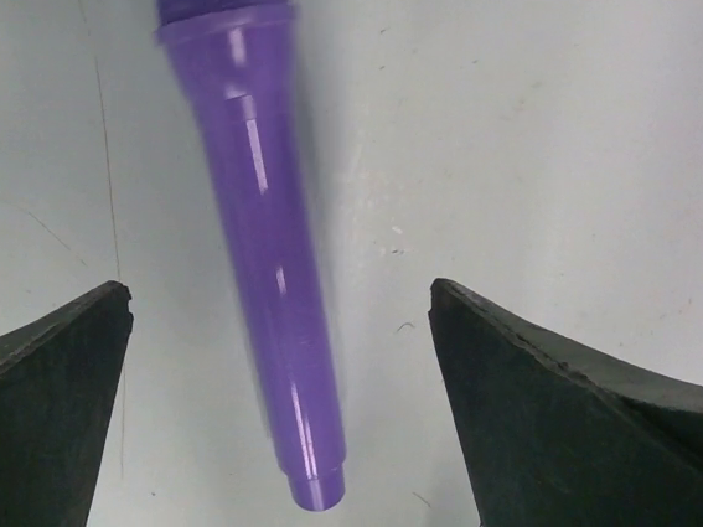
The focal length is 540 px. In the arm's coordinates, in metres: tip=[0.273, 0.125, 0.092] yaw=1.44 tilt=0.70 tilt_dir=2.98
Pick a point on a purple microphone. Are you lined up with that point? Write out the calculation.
Purple microphone: at (227, 13)
Spot straight below the gripper: (275, 257)
Gap right in the picture ~ -0.016 m
Gap up in the picture ~ 0.081 m
Picture right, in the arm's axes = (cos(yaw), sin(yaw)) = (cos(1.44), sin(1.44)) = (0.130, 0.991)
Picture up, in the arm's axes = (-sin(yaw), cos(yaw)) = (-0.991, 0.130)
Move = gap right * picture right + gap up * picture up = -0.016 * (0.130, 0.991) + 0.081 * (-0.991, 0.130) = (-0.082, -0.005) m
New position = tip + move = (0.273, 0.125) + (-0.082, -0.005) = (0.191, 0.120) m
Length of the move = sqrt((-0.082)**2 + (-0.005)**2) = 0.082 m
Lined up (within 0.02 m)? 0.082 >= 0.02, so no
